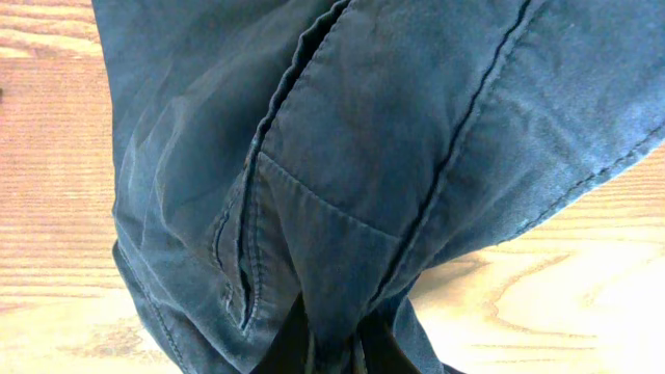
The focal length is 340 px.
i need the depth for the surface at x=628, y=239 31.2 cm
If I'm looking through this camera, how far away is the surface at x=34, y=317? 24.8 cm
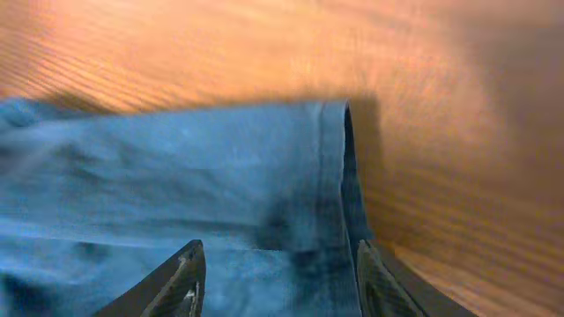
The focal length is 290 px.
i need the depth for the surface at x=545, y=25 12.9 cm
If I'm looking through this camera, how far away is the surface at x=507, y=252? 11.6 cm
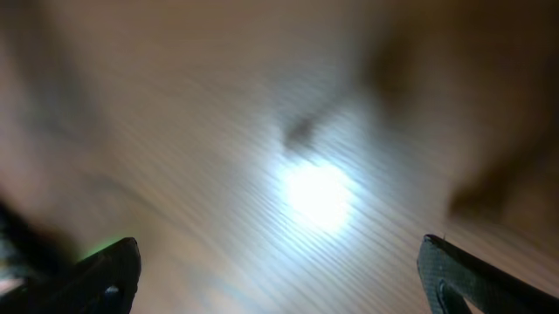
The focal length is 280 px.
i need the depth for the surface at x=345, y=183 12.2 cm
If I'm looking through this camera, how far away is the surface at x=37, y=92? 22.2 cm
